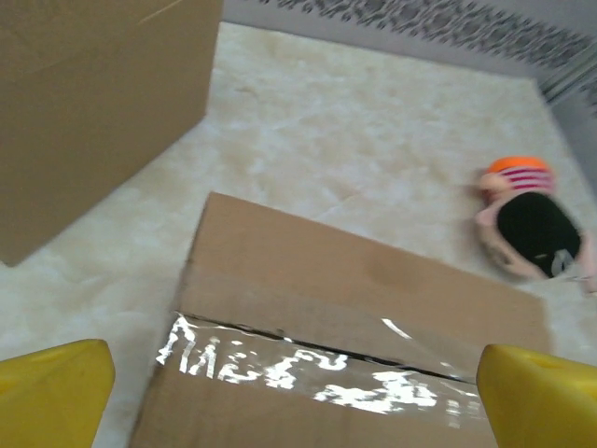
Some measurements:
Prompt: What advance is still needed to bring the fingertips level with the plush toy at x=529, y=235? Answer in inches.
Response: 11.7 inches.

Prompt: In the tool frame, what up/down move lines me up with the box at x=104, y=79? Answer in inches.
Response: Up by 2.2 inches.

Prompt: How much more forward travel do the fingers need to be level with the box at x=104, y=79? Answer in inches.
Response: 6.7 inches.

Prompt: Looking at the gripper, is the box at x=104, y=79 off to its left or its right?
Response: Left.

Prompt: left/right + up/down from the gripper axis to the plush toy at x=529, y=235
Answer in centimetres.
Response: Right by 26.4 centimetres / down by 11.7 centimetres.

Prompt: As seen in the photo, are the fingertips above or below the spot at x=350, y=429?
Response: Above.

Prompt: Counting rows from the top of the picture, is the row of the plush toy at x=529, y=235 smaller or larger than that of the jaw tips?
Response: Smaller.

